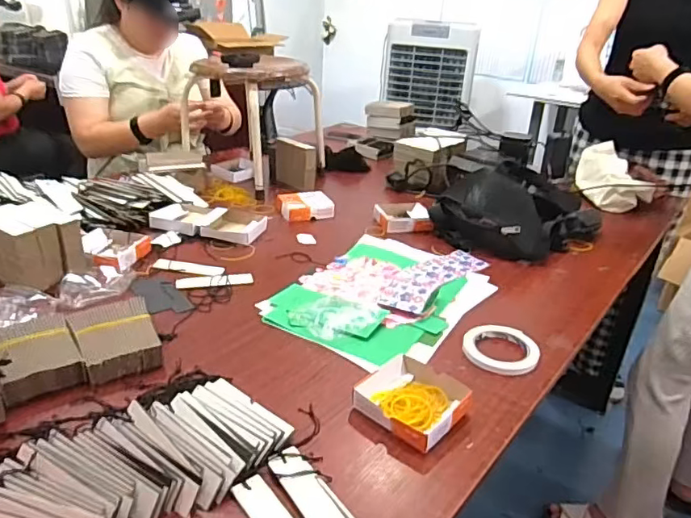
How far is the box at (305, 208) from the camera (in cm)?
123.3
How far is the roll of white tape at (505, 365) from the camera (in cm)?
78.2
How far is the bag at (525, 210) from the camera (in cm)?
119.3
